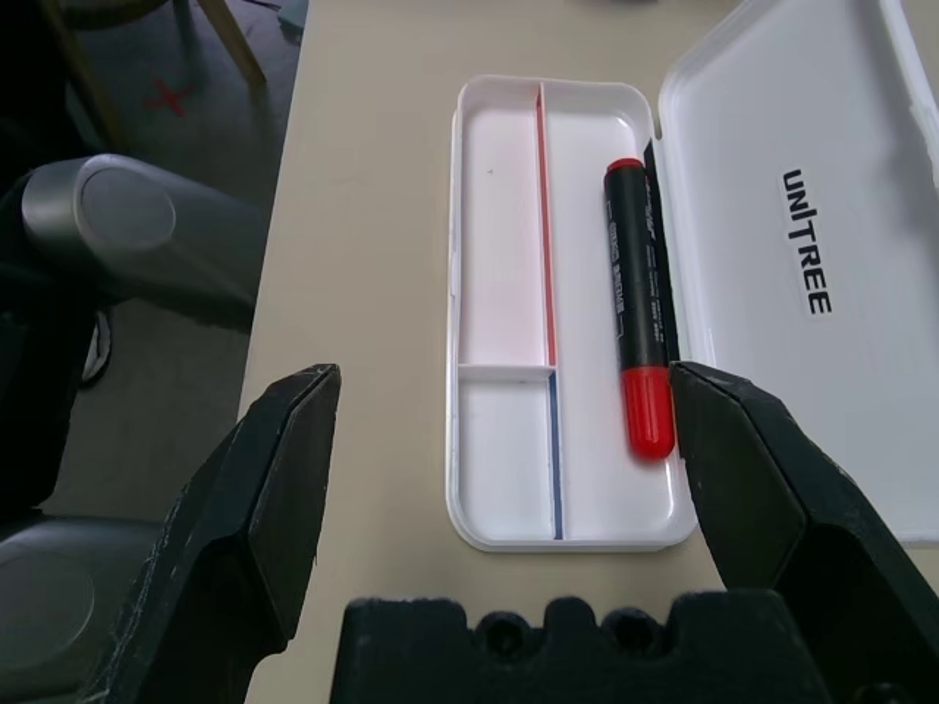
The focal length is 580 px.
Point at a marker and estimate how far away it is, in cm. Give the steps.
Position in the image: (638, 308)
Endpoints: (614, 312), (661, 308)
Span in pixels = √((661 − 614)² + (312 − 308)²) = 47 px
Real span ≈ 1.7 cm
Distance = focal length × real span / span in pixels = 580 × 1.7 / 47 = 21.0 cm
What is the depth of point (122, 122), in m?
1.134
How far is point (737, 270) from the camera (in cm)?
21.0
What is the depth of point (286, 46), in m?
1.257
